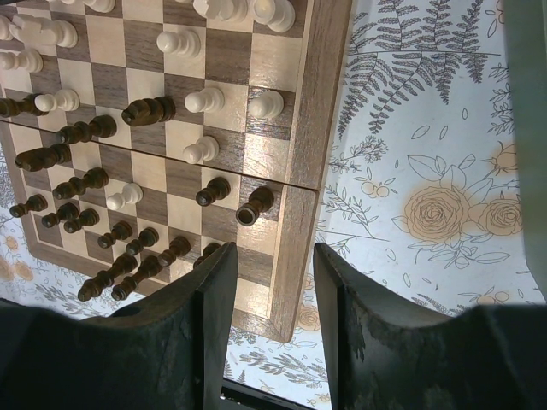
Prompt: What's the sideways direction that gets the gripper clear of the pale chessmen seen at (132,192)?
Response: Right

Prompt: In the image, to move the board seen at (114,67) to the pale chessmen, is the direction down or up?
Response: Down

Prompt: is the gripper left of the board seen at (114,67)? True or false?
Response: False

